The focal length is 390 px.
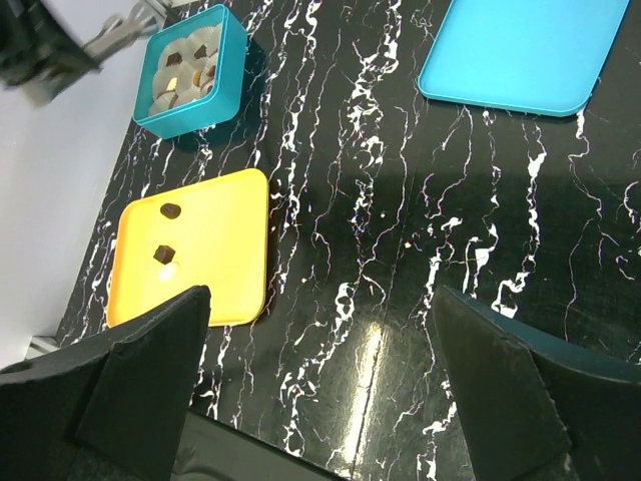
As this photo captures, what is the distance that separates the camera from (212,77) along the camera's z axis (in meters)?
0.635

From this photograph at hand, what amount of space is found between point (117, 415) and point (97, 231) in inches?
29.20

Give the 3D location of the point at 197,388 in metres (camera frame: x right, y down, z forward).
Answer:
(-0.170, 0.193, 0.524)

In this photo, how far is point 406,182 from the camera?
46.5cm

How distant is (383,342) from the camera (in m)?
0.428

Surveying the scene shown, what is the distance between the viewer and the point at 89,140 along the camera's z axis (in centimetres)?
76.7

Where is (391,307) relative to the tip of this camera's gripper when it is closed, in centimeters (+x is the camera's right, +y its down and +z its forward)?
(7.5, 4.9, 28.5)

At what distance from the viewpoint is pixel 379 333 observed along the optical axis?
17.03 inches

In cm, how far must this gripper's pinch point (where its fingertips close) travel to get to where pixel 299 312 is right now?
34.2

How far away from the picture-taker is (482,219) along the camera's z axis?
413mm

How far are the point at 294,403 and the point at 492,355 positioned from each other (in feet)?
1.308

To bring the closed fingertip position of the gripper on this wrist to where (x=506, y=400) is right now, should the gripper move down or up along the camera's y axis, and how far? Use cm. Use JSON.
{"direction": "down", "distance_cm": 1.7}

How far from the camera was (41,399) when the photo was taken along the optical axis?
0.203 feet

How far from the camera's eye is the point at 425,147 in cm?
46.5

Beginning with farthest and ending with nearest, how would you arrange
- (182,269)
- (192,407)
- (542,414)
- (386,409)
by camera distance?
(182,269) > (192,407) > (386,409) > (542,414)

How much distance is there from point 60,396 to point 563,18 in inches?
21.60

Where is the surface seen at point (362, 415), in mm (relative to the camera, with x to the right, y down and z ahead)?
(40, 182, 417)

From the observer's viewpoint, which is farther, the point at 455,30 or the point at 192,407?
the point at 192,407

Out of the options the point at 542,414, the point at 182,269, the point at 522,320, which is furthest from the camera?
the point at 182,269

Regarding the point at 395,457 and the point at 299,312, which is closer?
the point at 395,457

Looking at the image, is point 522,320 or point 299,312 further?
point 299,312

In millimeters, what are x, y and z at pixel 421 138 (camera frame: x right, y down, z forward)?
(116, -128, 471)

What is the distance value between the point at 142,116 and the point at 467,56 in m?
0.533

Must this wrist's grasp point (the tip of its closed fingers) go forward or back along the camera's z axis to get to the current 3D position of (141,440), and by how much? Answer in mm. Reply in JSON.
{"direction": "back", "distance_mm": 54}

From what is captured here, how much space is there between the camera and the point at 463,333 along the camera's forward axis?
119mm

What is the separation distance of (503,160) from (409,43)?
216 mm

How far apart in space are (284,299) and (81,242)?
0.482m
